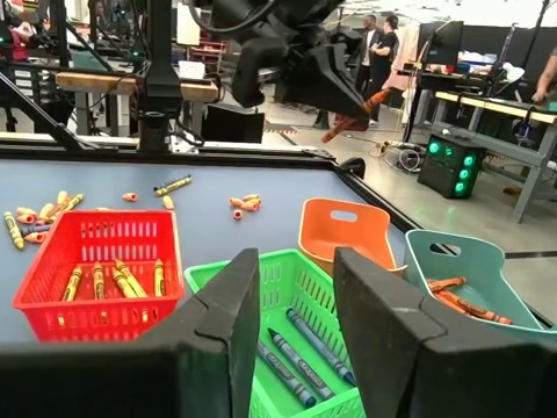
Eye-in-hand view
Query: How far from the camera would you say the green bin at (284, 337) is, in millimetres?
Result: 321 millimetres
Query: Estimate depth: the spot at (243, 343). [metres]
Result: 0.074 metres
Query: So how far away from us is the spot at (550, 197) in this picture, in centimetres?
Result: 353.8 centimetres
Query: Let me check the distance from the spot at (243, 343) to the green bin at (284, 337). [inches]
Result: 10.3 inches
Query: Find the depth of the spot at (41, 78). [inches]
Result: 72.2 inches
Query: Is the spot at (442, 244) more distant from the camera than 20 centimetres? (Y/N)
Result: Y
